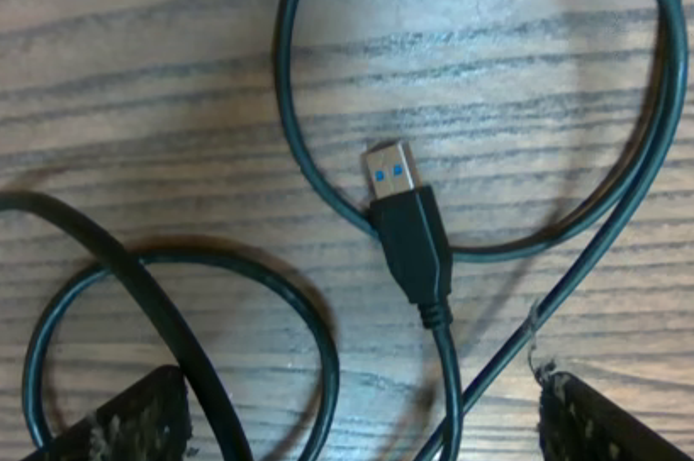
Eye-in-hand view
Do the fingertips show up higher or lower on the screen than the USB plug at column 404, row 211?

lower

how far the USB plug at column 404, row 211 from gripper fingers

roughly 5.7 centimetres

